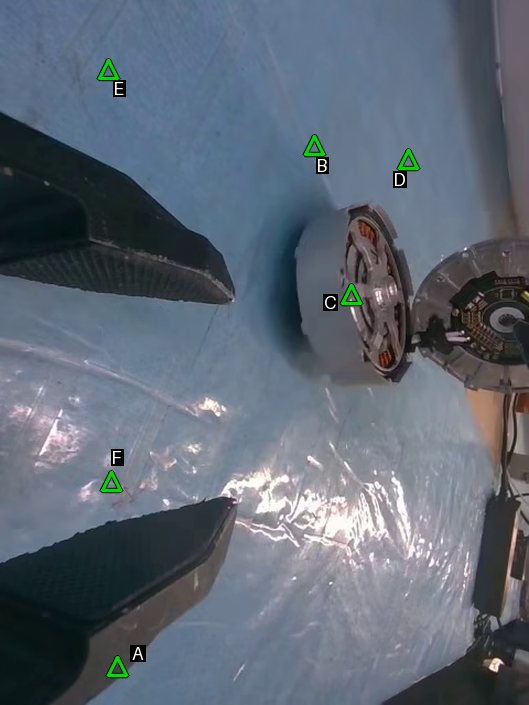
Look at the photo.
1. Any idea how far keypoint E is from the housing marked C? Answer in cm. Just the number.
11.6
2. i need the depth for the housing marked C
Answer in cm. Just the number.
18.2
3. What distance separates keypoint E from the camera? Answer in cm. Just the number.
12.6
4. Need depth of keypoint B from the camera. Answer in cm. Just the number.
21.9
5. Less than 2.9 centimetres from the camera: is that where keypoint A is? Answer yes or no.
No
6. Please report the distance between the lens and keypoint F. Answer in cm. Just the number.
13.7
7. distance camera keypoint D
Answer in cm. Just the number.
32.3
